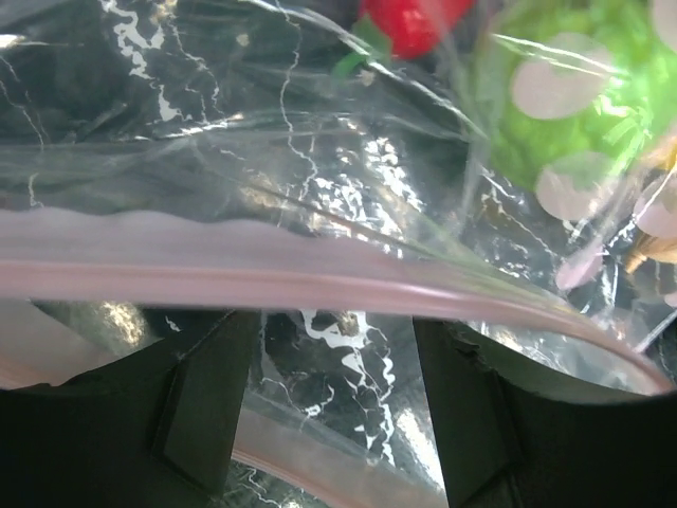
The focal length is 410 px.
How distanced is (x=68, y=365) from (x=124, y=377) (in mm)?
93

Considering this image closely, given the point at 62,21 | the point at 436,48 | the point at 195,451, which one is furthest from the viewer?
the point at 436,48

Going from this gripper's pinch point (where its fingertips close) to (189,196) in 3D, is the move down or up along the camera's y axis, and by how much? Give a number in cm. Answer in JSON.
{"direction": "up", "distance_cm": 4.2}

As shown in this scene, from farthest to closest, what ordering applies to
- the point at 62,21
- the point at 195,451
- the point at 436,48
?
the point at 436,48
the point at 62,21
the point at 195,451

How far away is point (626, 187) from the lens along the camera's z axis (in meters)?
0.210

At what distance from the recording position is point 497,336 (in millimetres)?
202

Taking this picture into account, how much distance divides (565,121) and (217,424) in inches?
7.41

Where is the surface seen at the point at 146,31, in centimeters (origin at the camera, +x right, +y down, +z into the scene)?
(-6.5, -7.6, 13.7)

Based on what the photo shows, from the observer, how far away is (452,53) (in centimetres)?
17.2

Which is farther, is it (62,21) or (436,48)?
(436,48)

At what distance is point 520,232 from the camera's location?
200 millimetres

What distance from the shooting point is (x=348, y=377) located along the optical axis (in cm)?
18.3

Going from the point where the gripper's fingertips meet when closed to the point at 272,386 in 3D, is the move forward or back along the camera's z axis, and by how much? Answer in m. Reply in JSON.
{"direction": "forward", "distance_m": 0.023}

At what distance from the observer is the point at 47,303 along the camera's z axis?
14.2 centimetres

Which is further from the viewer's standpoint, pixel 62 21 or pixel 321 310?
pixel 321 310

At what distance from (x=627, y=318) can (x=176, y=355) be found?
0.249 meters

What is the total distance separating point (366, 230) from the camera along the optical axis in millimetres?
175

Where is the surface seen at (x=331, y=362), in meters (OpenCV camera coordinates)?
(-0.004, 0.045, 0.179)

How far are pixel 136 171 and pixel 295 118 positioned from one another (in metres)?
0.060

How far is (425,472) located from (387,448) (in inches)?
1.12

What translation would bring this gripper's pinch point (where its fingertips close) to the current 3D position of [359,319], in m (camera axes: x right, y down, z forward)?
(0.010, 0.007, 0.031)

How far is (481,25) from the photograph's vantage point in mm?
172

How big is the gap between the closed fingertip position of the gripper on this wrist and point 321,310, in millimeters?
25

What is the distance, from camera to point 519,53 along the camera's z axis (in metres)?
0.175

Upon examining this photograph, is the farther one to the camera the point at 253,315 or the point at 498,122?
the point at 498,122

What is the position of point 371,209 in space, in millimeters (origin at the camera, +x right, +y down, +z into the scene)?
(13, -20, 173)

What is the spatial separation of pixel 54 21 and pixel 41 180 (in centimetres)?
5.0
